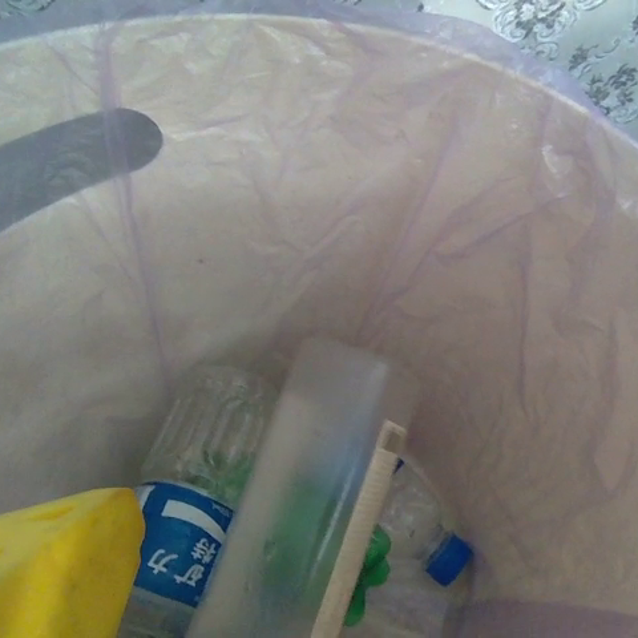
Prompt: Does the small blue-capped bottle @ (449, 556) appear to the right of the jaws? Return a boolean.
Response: true

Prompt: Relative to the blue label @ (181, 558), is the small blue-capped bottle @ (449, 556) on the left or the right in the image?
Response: right

